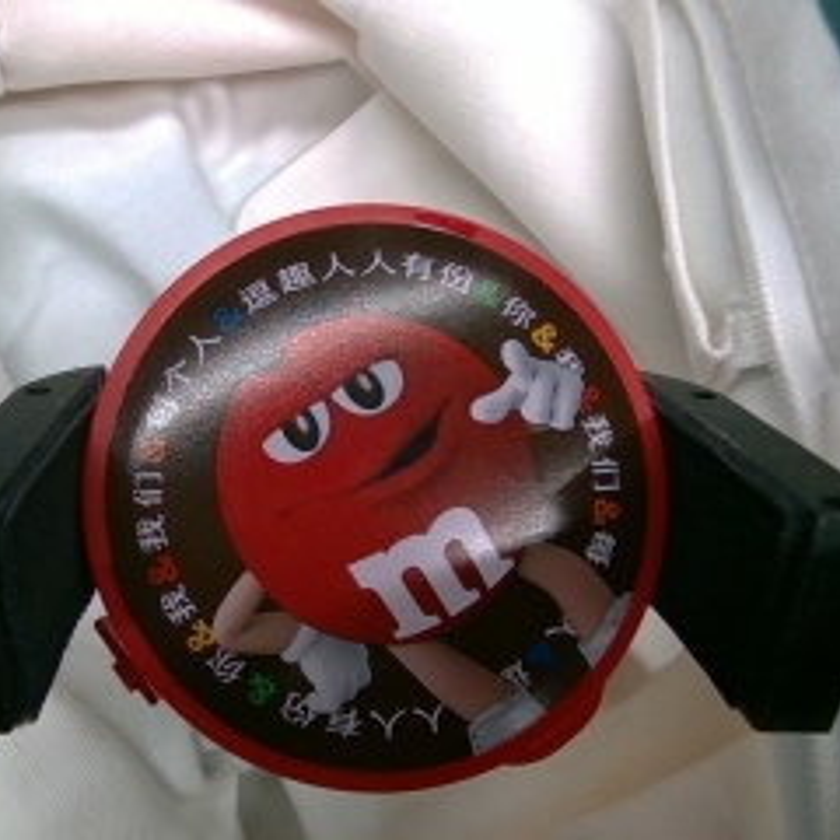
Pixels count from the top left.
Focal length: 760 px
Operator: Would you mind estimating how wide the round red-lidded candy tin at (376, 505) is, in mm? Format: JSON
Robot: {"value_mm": 57}
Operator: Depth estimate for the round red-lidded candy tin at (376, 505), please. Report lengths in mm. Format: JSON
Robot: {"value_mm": 71}
